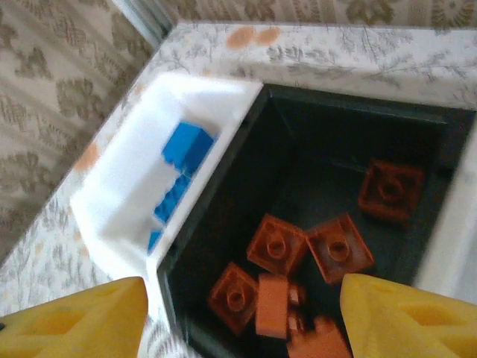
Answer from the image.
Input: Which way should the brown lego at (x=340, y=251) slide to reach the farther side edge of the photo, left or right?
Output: left
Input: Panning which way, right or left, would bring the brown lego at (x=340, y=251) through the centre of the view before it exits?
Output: right
